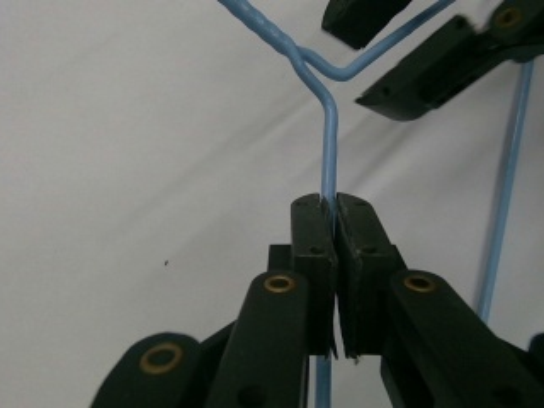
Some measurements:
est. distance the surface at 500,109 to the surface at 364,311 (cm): 16.1
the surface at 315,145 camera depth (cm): 18.3
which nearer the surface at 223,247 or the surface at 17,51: surface at 223,247
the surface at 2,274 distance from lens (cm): 17.2
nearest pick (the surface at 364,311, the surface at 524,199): surface at 364,311
